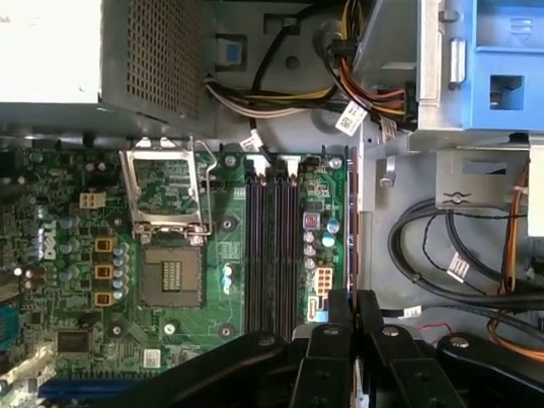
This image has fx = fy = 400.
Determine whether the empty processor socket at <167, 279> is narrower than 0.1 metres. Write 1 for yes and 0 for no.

1

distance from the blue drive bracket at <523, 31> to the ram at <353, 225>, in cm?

Close to 16.6 centimetres.

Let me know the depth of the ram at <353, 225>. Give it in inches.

10.5 inches, roughly.

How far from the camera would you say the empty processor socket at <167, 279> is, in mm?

Roughly 274 millimetres from the viewpoint.

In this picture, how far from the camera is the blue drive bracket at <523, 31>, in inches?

5.1 inches.

